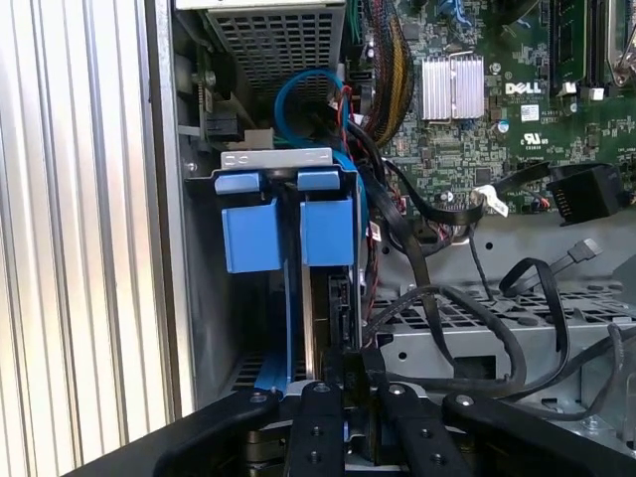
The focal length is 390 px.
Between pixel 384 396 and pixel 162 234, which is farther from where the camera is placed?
pixel 162 234

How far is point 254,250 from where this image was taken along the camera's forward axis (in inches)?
6.18

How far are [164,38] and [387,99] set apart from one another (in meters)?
0.120

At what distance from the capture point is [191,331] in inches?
6.02

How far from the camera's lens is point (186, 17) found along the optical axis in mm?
147

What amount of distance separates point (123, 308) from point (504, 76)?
1.127 ft

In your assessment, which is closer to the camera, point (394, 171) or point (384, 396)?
point (384, 396)

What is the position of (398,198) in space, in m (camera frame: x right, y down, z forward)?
(0.058, -0.033, 0.284)

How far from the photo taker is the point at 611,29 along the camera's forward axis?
278 mm

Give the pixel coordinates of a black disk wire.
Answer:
(426, 293)

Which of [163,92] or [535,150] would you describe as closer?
[163,92]

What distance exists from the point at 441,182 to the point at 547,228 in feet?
0.313

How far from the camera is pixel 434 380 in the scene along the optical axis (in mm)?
218

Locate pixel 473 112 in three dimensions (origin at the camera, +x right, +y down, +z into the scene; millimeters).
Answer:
(110, -93, 279)

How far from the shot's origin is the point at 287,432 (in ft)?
0.343

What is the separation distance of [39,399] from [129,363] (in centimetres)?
8.2

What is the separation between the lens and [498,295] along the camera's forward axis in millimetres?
289

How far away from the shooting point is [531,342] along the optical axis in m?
0.218
